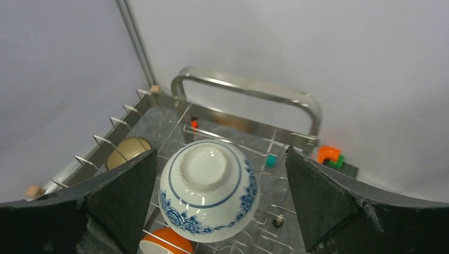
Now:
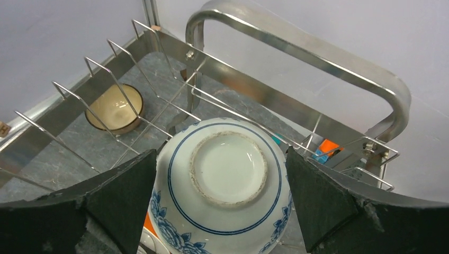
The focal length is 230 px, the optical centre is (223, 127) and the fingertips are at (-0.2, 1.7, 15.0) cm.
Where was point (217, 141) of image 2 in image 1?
[195, 152]
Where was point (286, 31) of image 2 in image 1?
[230, 78]
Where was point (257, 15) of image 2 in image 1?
[211, 72]
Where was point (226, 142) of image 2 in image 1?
[201, 151]
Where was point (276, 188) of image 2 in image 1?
[237, 174]
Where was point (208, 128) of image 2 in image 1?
[191, 146]
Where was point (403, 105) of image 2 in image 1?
[315, 111]
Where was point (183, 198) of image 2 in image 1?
[178, 191]
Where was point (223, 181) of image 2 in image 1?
[201, 176]
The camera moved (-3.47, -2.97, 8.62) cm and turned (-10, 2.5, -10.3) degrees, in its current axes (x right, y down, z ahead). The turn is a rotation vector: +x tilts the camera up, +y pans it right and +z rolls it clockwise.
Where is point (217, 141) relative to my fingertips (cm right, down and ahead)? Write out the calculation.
In image 1: (195, 152)
Lens distortion: small
Corrected for the turn = (195, 152) rotated by (10, -2.5, 10.3) degrees = (184, 106)
Shift in y = 106 - 141 = -35 px
Pixels from centre = 106 - 127 = -21 px
Depth = (focal length × move down - pixels from centre × move ahead) / shift = (230 × (-2.97) - (-21) × 8.62) / (-35) = (-683.1 - (-181.02)) / (-35) = -502.08 / (-35) = 14.3 cm
Right of the camera = (x - centre x) × depth / focal length = (217 - 223) × 14.3 / 230 = -0.4 cm
Down from the camera = (y - centre y) × depth / focal length = (141 - 127) × 14.3 / 230 = 0.9 cm
From the fingertips = (right, down, depth) - fingertips = (-0.4, 0.9, 14.3) - (-0.2, 1.7, 15.0) = (-0.2, -0.8, -0.7) cm
Between the fingers? maybe
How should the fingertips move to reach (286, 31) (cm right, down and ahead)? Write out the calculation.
In image 1: (230, 78)
Lens distortion: small
Corrected for the turn = (230, 78) rotated by (10, -2.5, 10.3) degrees = (233, 36)
Shift in x = 233 - 286 = -53 px
Pixels from centre = 233 - 223 = 10 px
Depth = (focal length × move right - pixels from centre × move ahead) / shift = (230 × (-3.47) - 10 × 8.62) / (-53) = (-798.1 - 86.2) / (-53) = -884.3 / (-53) = 16.7 cm
Right of the camera = (x - centre x) × depth / focal length = (286 - 223) × 16.7 / 230 = 4.6 cm
Down from the camera = (y - centre y) × depth / focal length = (31 - 127) × 16.7 / 230 = -7.0 cm
From the fingertips = (right, down, depth) - fingertips = (4.6, -7.0, 16.7) - (-0.2, 1.7, 15.0) = (4.8, -8.7, 1.7) cm
Between the fingers? no
